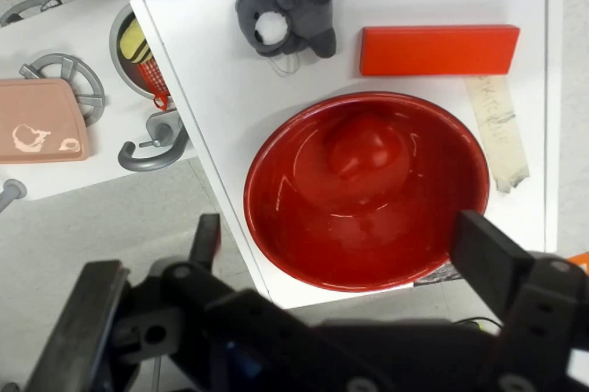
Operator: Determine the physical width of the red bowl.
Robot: Around 156 millimeters across.
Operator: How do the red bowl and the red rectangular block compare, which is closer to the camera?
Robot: Going with the red rectangular block.
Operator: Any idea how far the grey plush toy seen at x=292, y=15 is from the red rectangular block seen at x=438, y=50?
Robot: They're about 97 millimeters apart.
